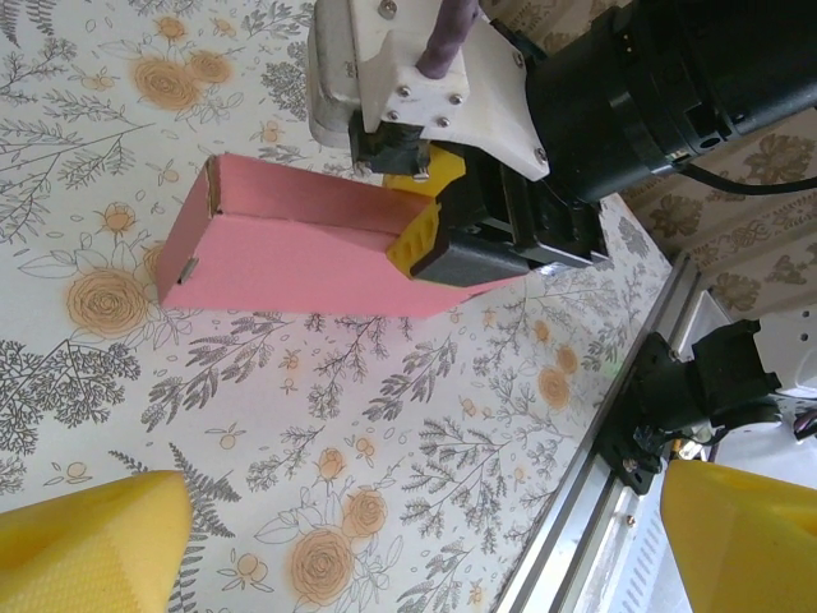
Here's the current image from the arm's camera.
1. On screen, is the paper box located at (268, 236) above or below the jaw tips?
above
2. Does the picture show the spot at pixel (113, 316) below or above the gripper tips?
above
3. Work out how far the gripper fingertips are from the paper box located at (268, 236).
15.5 centimetres
